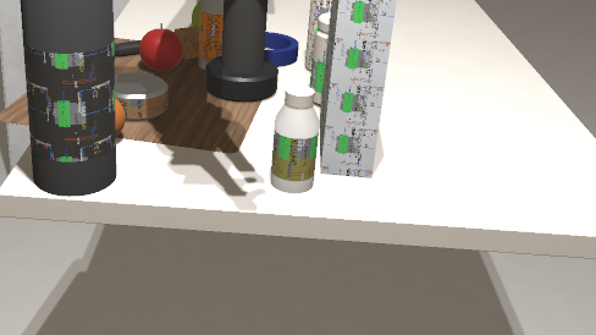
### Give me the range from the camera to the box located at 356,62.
About 782 millimeters

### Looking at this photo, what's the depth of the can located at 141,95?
About 911 millimeters

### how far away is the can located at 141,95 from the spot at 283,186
About 237 millimeters

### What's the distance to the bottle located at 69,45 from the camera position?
About 680 millimeters

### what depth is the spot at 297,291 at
About 1944 millimeters

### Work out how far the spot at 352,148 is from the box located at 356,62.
About 100 millimeters

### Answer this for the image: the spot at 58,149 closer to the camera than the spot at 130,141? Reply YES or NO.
YES

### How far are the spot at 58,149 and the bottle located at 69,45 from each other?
About 111 millimeters

